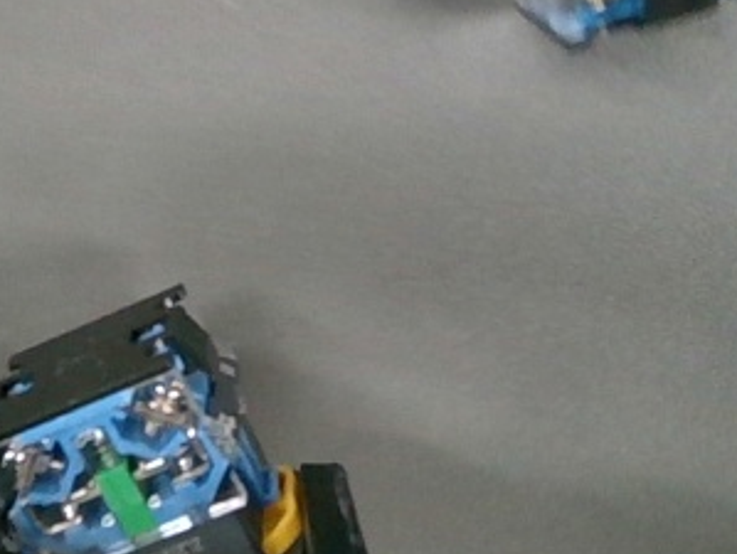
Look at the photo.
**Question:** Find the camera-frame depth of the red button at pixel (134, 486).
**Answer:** I'd estimate 5.3 inches.

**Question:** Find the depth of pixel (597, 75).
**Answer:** I'd estimate 6.6 inches.

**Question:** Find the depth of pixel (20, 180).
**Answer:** I'd estimate 6.6 inches.

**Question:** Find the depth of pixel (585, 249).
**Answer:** I'd estimate 7.1 inches.

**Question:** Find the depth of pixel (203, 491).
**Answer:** I'd estimate 5.4 inches.

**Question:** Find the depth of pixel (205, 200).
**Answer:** I'd estimate 6.7 inches.

